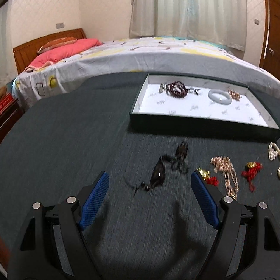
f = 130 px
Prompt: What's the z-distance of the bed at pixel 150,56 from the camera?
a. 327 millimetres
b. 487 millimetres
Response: b

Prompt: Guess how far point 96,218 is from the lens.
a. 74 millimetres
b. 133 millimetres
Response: b

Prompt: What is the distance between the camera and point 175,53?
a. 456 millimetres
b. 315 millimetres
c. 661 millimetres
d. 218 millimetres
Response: a

